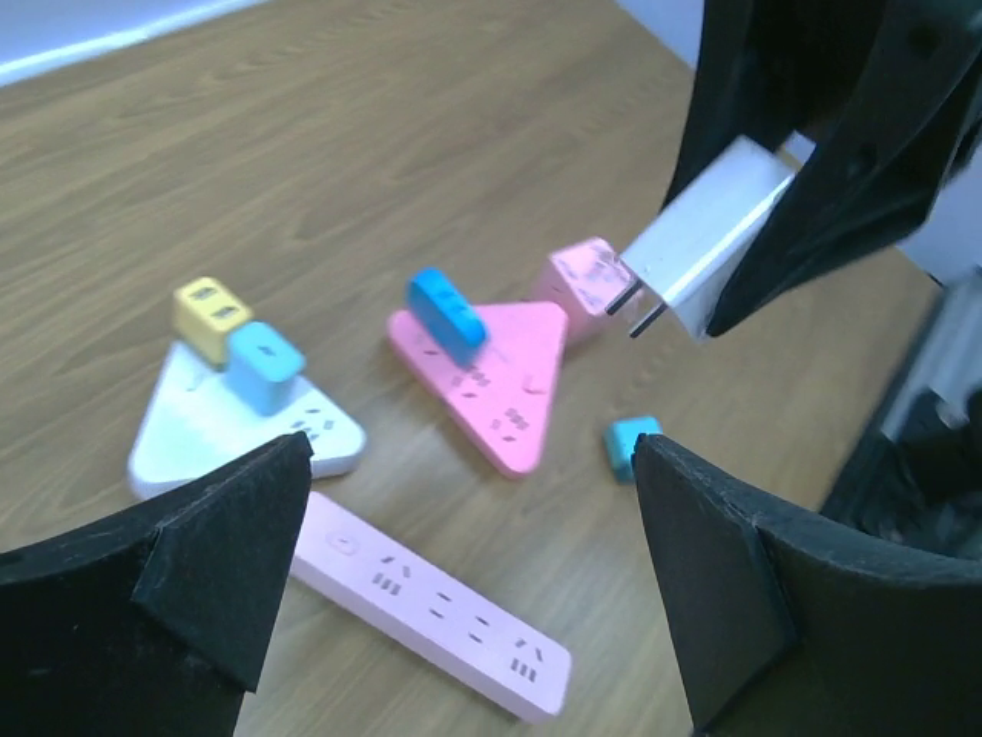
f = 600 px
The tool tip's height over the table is twenty-eight centimetres.
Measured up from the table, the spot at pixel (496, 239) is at zero centimetres.
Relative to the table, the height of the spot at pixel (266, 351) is eight centimetres.
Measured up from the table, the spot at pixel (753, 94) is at thirty-one centimetres.
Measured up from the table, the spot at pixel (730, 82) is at thirty-two centimetres.
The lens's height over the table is forty-two centimetres.
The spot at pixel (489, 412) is three centimetres above the table.
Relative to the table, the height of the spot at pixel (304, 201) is zero centimetres.
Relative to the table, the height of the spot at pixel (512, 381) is four centimetres.
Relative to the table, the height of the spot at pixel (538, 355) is four centimetres.
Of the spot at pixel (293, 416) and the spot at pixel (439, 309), the spot at pixel (293, 416) is lower.
